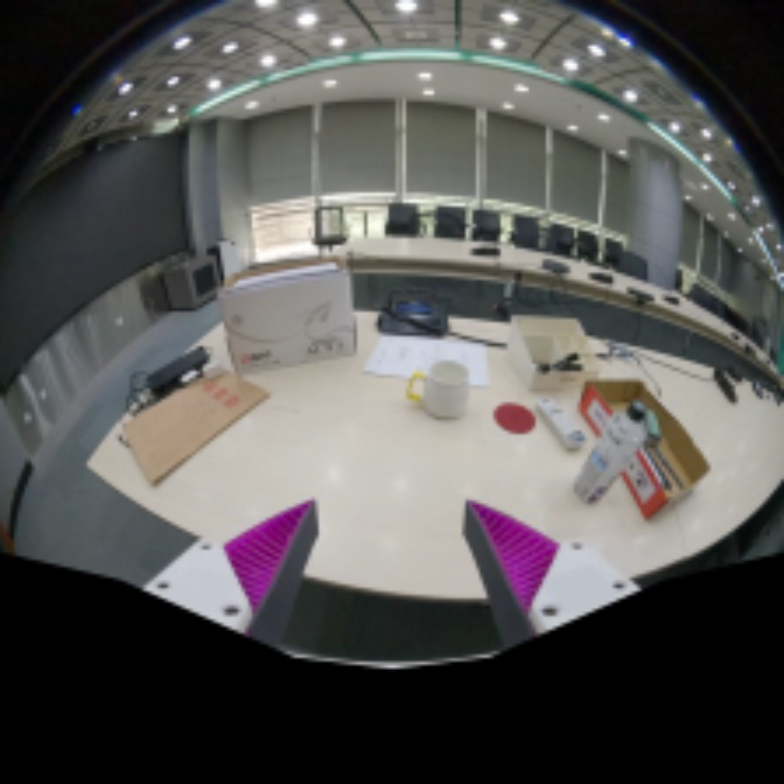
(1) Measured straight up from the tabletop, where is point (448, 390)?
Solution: About 0.070 m
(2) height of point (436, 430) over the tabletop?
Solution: About 0.000 m
